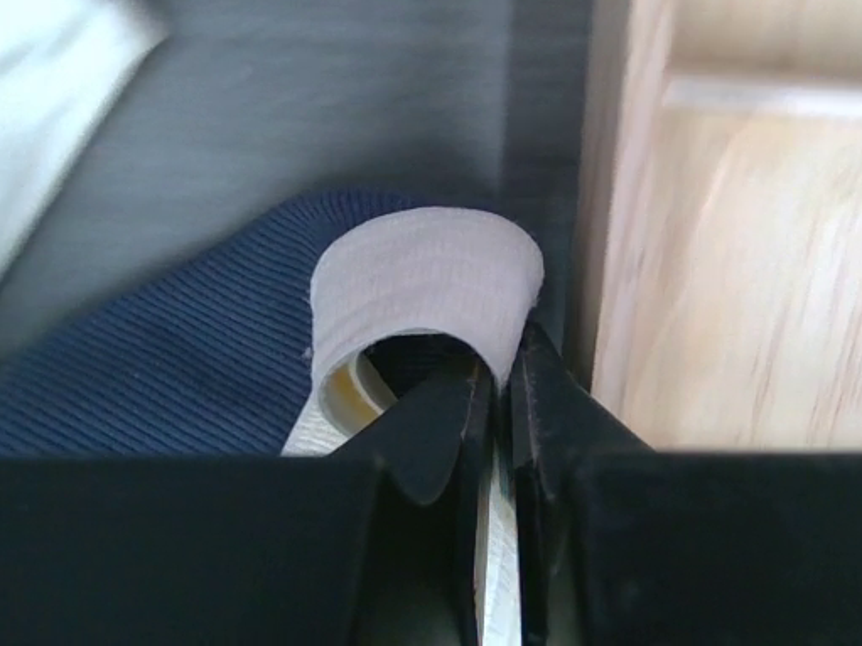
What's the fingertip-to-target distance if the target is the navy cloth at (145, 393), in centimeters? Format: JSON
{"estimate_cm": 7}
